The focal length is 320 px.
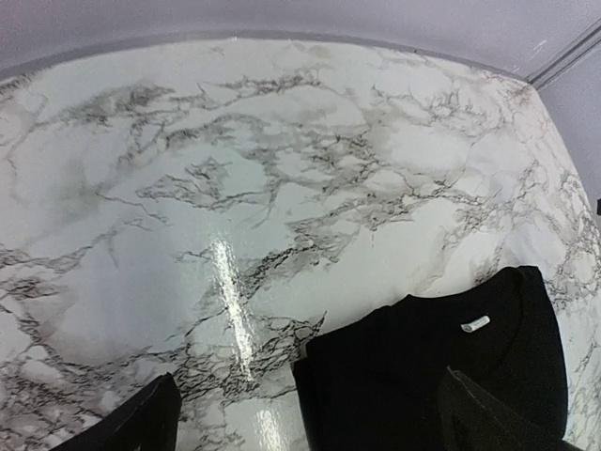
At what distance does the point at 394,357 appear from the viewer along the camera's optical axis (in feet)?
0.69

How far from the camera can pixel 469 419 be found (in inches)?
2.82

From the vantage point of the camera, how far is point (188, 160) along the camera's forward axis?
0.23 m

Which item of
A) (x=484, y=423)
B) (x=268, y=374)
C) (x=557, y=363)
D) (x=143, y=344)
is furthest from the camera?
(x=557, y=363)

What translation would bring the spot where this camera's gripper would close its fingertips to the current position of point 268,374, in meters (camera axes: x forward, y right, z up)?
(0.107, -0.027, -0.044)

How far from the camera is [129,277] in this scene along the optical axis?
0.19m

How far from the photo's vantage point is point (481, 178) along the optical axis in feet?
1.08

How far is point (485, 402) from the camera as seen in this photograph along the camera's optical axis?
0.07 meters

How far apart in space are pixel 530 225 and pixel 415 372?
27.0 cm

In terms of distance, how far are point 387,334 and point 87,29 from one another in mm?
390

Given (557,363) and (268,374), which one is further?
(557,363)

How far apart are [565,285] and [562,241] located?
0.07 metres

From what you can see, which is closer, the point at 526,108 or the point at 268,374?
the point at 268,374

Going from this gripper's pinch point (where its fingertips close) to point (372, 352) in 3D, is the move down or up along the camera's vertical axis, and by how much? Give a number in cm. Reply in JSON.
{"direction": "down", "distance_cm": 3.1}

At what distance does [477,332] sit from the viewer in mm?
241

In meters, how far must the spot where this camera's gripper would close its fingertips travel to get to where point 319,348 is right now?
0.11

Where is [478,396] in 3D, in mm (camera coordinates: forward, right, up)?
(70, 47, -45)

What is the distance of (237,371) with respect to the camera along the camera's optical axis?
195 millimetres

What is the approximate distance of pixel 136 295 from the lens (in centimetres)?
18.8

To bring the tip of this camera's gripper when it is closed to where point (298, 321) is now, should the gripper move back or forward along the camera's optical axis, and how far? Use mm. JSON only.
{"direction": "forward", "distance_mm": 125}

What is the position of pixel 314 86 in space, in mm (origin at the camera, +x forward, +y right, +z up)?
(289, 7, 142)

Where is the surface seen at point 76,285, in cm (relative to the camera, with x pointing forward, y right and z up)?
(17.6, -15.7, -3.6)

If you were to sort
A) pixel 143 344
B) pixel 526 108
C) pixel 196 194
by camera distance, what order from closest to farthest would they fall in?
1. pixel 143 344
2. pixel 196 194
3. pixel 526 108

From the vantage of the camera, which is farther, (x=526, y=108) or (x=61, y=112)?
(x=526, y=108)

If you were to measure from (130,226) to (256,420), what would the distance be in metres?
0.16

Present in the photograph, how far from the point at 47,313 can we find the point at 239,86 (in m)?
0.24

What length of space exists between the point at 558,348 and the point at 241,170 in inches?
15.21
